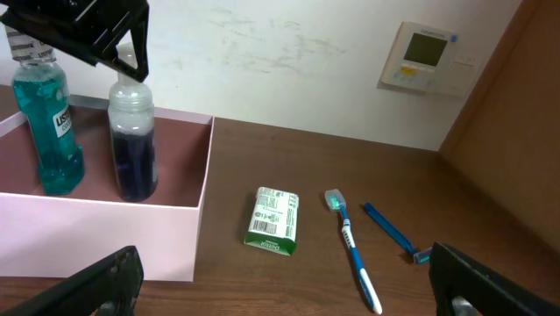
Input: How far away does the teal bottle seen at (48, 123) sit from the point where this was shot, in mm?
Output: 278 mm
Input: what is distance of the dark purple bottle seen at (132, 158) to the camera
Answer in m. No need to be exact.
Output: 0.31 m
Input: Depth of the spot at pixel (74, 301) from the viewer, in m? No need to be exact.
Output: 0.07 m
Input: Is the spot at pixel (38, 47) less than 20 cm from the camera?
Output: No
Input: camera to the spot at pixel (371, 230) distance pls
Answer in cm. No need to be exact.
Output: 40 cm
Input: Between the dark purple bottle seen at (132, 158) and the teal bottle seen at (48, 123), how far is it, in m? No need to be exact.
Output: 0.08 m
